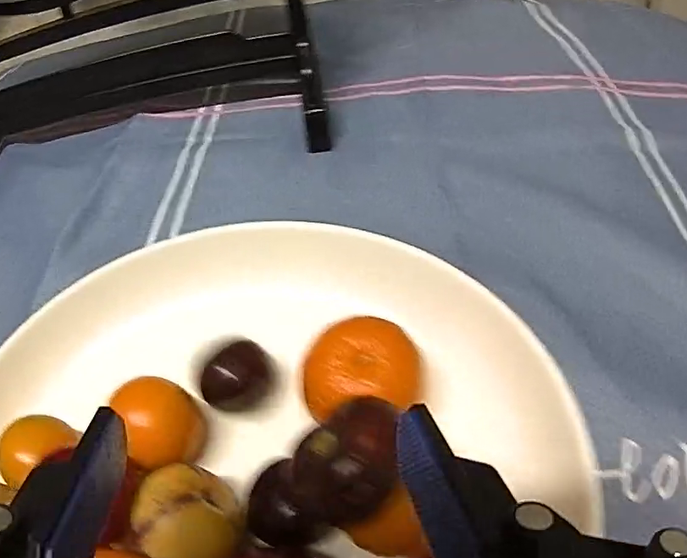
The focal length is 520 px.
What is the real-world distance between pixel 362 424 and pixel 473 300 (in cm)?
8.4

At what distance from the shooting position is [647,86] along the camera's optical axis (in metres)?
0.34

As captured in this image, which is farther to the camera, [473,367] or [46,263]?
[46,263]

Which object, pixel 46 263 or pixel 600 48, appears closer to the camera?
pixel 46 263

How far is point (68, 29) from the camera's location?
0.32 metres

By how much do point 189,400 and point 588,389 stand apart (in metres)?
0.16

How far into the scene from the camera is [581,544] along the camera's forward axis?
0.227 ft

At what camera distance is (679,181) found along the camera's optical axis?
0.27m

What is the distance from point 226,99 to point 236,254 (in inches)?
8.51

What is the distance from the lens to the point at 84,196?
0.32m

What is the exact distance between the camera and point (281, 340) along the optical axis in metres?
0.22

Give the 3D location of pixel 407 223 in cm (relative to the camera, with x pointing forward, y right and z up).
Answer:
(27.9, 3.5, 3.0)

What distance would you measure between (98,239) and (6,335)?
8.2 centimetres

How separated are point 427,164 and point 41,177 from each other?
10.96 inches

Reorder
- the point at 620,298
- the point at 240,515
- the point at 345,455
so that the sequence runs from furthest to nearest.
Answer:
the point at 620,298
the point at 240,515
the point at 345,455

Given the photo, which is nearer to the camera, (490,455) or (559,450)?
(559,450)

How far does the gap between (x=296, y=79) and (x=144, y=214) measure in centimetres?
18.4

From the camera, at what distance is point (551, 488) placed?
0.16 metres

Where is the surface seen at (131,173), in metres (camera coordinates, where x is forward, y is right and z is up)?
(0.337, -0.146, 0.075)

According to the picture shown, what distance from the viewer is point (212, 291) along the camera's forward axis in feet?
0.77

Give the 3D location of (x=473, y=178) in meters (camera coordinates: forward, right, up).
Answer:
(0.292, 0.076, 0.058)

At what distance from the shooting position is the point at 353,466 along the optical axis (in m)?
0.13

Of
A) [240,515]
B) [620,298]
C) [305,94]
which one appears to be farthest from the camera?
[305,94]
